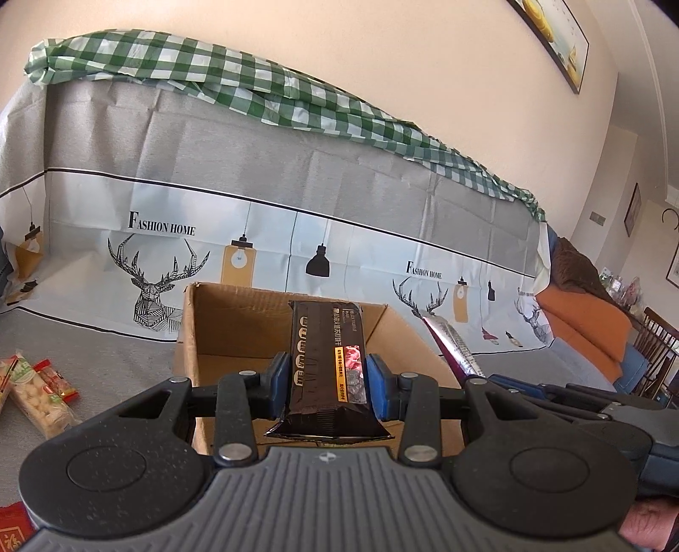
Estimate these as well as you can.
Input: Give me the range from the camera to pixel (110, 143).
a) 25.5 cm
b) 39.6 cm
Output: b) 39.6 cm
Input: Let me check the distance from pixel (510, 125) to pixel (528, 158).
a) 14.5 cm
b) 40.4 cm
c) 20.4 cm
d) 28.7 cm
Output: c) 20.4 cm
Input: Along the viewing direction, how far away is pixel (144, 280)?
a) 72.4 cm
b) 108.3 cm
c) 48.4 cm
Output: c) 48.4 cm
